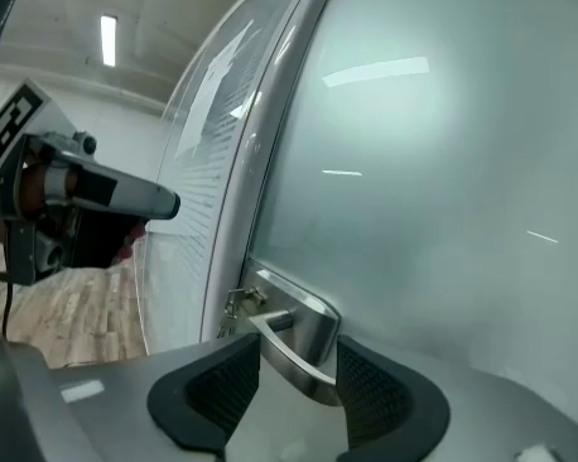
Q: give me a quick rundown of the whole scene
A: A wrist or hand-held camera looks past two black, textured gripper fingers at a frosted glass door with a metal lever handle and keys hanging by it. To the left are a glass panel with a paper sheet on it and another dark device with a black-and-white marker. A wood-look floor and a lit ceiling show in the background.
Q: Tell me the distance from the viewpoint to the point at (x=181, y=147). Use inches.
A: around 20.2in
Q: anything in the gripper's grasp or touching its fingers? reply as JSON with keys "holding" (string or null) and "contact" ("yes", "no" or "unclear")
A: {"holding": null, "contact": "unclear"}
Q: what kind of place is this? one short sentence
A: It's an indoor space with a wood-look floor, white walls and a strip light on the ceiling.
Q: Estimate how far from the lens the spot at (x=278, y=345) is. Use inches.
A: around 4.7in
Q: Measured from the camera, is the point at (x=275, y=417) farther than the point at (x=473, y=261)? True or false?
A: true
Q: Estimate how far from the lens the point at (x=369, y=323) is. Use inches.
A: around 4.6in
